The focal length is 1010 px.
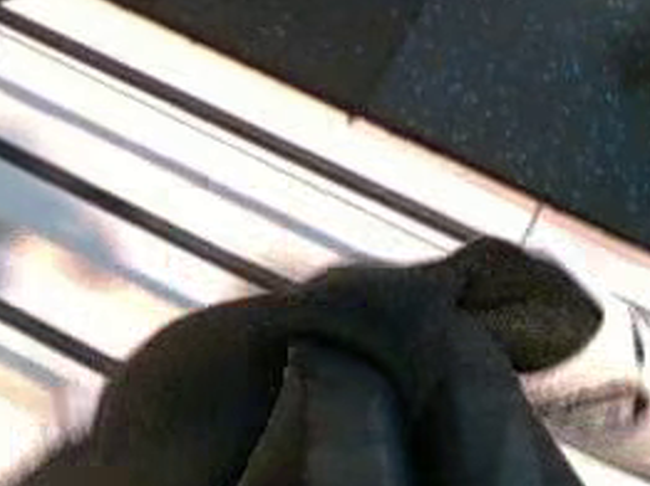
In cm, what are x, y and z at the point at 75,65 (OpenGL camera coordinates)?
(-22.8, 16.2, -90.1)

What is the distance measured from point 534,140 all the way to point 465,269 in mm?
814

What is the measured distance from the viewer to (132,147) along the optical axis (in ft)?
2.867

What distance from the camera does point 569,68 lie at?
0.932m

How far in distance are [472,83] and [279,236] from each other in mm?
231

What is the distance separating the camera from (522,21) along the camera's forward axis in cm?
94.8

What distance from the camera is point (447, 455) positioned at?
0.076m

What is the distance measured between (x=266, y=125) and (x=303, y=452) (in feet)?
2.700

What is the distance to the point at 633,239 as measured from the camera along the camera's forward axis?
864mm

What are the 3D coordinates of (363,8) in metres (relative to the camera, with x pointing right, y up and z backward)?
(0.035, 0.220, -0.936)

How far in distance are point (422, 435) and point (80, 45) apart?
2.710 ft

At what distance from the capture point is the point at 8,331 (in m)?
0.800

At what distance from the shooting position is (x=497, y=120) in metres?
0.899

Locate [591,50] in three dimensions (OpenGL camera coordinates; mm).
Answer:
(249, 181, -942)

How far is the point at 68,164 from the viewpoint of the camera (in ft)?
2.825

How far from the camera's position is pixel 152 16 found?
918 millimetres

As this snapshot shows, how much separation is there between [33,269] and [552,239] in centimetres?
43.7
